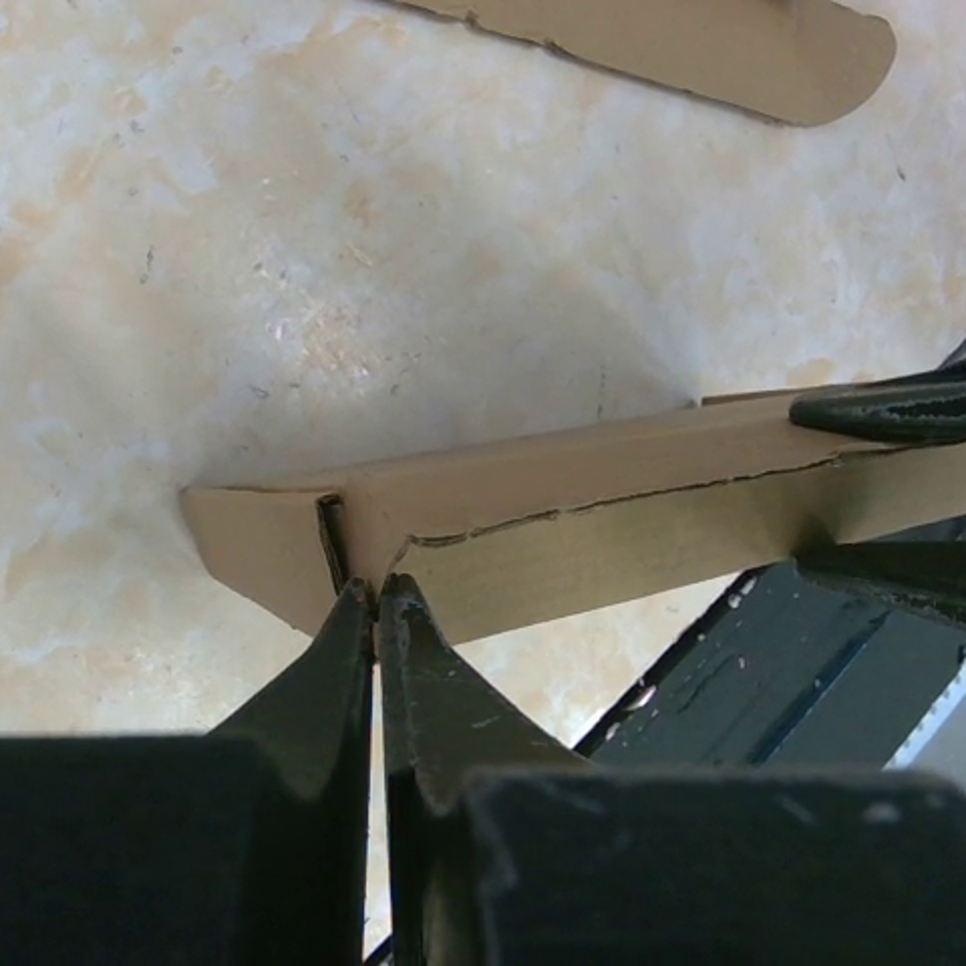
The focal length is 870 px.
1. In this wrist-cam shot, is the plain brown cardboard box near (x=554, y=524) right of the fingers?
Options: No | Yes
Yes
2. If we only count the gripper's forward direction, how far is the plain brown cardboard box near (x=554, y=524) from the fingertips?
1.4cm
